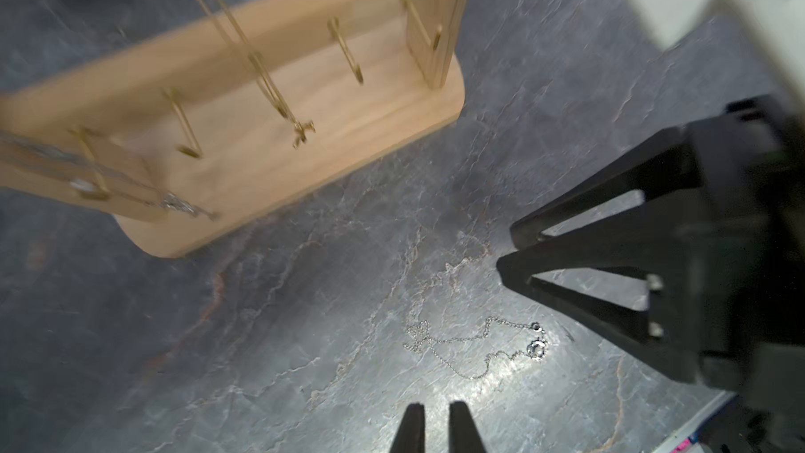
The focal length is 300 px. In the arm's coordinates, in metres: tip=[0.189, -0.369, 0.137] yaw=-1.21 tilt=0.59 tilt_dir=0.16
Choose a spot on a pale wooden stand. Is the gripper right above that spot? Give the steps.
Pale wooden stand: at (250, 173)
Going straight down, the gripper lands at: (407, 343)
Error right in the picture ≈ -0.110 m
Error up in the picture ≈ 0.112 m
Picture right, in the arm's axes = (cos(yaw), sin(yaw)) = (cos(-1.21), sin(-1.21)) = (0.353, -0.936)
Picture up, in the arm's axes = (-sin(yaw), cos(yaw)) = (0.936, 0.353)
Move = error right · picture right + error up · picture up = -0.110 · (0.353, -0.936) + 0.112 · (0.936, 0.353) = (0.066, 0.142) m
Target = tip + move = (0.189, -0.369) + (0.066, 0.142) = (0.255, -0.227) m
Distance to move = √(0.066² + 0.142²) = 0.157 m
Lined up (within 0.02 m)? 0.157 ≥ 0.02, so no
